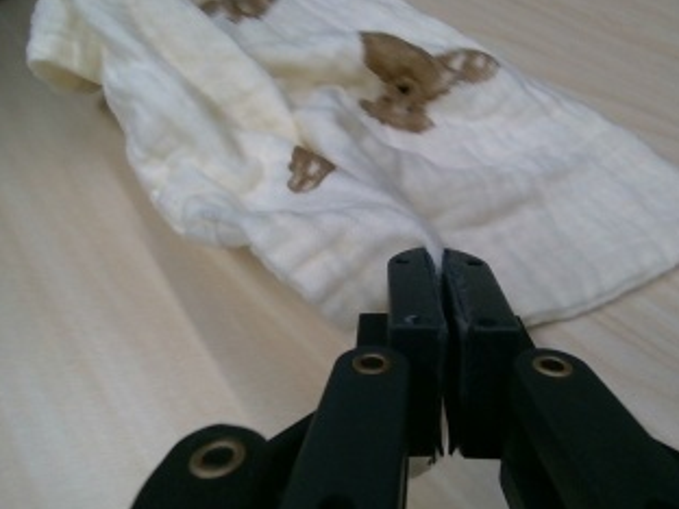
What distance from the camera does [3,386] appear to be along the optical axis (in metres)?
0.172

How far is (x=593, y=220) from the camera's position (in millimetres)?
171

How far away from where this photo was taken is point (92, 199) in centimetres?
21.5

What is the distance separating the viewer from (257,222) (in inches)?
5.78

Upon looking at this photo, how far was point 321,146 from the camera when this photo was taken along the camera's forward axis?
16.7cm

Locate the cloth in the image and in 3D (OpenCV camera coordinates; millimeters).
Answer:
(449, 164), at (47, -38, 195)

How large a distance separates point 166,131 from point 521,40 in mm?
178

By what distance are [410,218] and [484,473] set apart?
3.02 inches

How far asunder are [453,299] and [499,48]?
19.6 centimetres

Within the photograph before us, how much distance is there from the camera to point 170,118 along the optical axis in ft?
0.588

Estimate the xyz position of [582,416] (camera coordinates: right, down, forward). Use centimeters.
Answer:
(3.0, 2.0, 5.6)

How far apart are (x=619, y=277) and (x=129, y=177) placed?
20.5cm

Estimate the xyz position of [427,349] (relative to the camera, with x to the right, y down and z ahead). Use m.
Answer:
(0.014, 0.015, 0.075)

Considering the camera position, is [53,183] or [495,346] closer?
[495,346]

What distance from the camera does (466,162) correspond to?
196 millimetres

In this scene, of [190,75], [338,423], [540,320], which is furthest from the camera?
[190,75]

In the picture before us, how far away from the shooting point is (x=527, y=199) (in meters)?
0.181

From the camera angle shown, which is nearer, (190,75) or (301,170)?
(301,170)
